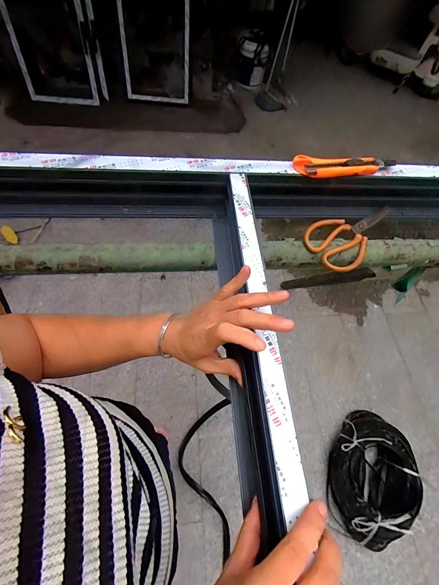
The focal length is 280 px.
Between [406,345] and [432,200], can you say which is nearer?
[432,200]

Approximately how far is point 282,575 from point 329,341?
4.877ft

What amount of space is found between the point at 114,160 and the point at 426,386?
1.849 metres

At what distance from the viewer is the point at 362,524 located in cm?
106.1

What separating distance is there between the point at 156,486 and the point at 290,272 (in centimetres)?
151.1

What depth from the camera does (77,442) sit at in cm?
25.0

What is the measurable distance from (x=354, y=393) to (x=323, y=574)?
1396 mm

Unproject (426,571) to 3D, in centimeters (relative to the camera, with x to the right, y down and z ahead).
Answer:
(82.8, 111.6, 111.3)

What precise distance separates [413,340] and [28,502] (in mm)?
1969

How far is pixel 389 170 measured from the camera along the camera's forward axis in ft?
1.573

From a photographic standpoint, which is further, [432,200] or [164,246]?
[432,200]

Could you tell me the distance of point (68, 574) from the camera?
0.649 feet

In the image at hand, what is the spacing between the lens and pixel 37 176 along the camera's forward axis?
1.337 feet

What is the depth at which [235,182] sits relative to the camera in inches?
17.02

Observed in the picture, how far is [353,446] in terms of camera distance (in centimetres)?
119.8

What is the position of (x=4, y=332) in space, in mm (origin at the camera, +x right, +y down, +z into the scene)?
(-262, 49, 338)

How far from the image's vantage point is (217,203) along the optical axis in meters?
0.488

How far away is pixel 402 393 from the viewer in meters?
1.409

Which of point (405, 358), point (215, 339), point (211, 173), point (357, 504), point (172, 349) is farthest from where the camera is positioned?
point (405, 358)

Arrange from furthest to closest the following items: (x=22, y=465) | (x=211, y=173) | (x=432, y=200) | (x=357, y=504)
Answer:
1. (x=357, y=504)
2. (x=432, y=200)
3. (x=211, y=173)
4. (x=22, y=465)

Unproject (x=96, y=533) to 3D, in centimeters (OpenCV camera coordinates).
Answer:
(-10.0, 19.6, 22.6)

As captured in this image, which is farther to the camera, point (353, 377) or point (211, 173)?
point (353, 377)

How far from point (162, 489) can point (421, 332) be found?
1844 mm
